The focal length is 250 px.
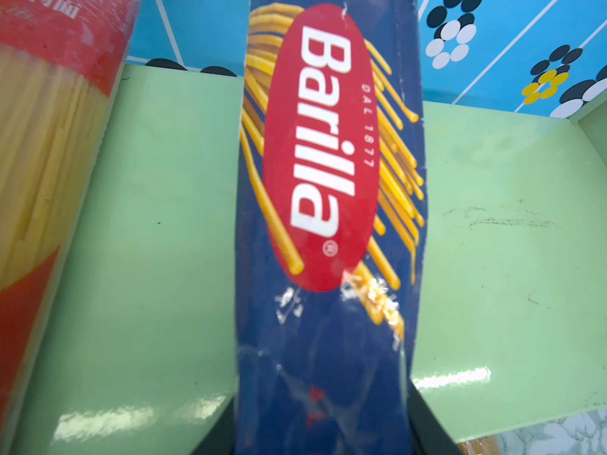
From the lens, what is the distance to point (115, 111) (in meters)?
0.14

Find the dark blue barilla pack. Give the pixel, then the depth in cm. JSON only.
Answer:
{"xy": [323, 177], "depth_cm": 7.3}

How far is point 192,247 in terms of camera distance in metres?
0.12

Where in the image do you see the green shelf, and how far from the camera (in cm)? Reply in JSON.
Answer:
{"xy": [165, 236], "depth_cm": 12.5}

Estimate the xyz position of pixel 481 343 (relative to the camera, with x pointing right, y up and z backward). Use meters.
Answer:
(0.091, -0.055, -0.126)

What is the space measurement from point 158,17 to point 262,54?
25.7 centimetres

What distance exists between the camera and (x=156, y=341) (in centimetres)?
11.0

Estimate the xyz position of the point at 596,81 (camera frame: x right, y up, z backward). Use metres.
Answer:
(0.418, 0.194, -0.314)

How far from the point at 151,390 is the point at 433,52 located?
0.38 m

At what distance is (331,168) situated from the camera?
74mm

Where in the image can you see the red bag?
(4, 157)

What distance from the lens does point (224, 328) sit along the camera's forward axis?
11.4cm

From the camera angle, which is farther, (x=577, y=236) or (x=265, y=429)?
(x=577, y=236)

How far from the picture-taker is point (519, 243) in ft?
0.50

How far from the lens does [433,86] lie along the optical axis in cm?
32.4

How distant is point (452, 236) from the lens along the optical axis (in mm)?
147

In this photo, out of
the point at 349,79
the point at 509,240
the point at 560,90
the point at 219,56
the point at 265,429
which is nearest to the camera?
the point at 265,429

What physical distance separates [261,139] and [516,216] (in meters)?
0.18

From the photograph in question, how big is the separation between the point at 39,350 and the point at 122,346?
0.03 meters

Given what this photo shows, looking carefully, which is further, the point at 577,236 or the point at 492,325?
the point at 577,236
